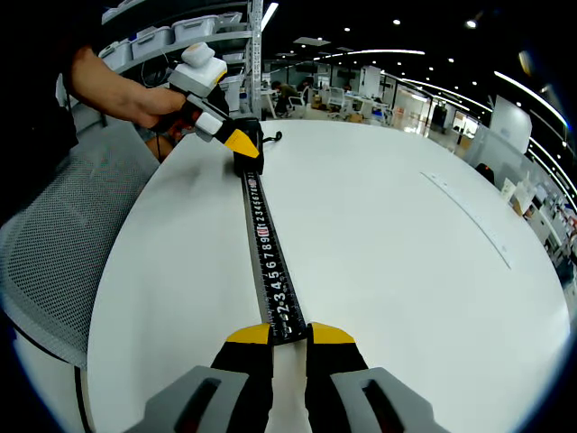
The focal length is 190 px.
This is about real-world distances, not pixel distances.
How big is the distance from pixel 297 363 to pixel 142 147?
18.81 inches

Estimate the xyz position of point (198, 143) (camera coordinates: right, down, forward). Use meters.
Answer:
(-0.234, -0.219, 0.409)

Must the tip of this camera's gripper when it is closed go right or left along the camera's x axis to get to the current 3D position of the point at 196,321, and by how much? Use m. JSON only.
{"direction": "left", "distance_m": 0.076}

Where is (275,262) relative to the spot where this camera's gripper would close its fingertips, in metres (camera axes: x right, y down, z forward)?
(-0.016, -0.036, 0.025)

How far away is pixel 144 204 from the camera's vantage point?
22.3 cm

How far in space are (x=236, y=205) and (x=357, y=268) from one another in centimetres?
15.3

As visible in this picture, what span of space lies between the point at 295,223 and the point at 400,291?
0.128 meters

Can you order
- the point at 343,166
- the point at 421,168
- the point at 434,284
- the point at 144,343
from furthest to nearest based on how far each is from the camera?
the point at 421,168, the point at 343,166, the point at 434,284, the point at 144,343

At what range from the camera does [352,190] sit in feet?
0.850

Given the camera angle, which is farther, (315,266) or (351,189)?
(351,189)

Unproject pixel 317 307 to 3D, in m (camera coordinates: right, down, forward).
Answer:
(0.021, 0.059, 0.137)

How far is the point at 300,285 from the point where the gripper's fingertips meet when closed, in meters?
0.030

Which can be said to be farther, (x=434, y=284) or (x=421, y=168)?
(x=421, y=168)

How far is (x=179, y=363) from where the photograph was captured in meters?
0.094

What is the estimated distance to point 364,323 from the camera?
0.127 m

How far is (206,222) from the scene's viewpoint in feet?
0.653

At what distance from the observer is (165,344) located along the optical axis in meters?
0.102

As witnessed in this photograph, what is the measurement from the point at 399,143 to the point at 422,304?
1.885ft

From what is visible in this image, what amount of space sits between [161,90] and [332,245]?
0.948 feet

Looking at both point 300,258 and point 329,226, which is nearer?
point 300,258

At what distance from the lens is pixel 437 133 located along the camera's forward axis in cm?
351.4

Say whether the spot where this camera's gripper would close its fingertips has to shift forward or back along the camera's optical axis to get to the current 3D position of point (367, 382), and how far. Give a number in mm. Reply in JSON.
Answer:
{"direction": "back", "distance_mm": 79}

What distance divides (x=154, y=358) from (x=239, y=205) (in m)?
0.187

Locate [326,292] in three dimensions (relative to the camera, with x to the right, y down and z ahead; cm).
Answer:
(2.9, 5.1, 14.7)

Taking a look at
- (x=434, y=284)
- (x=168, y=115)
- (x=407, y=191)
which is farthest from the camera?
(x=407, y=191)

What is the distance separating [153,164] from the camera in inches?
13.11

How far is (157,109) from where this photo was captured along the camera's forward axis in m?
0.166
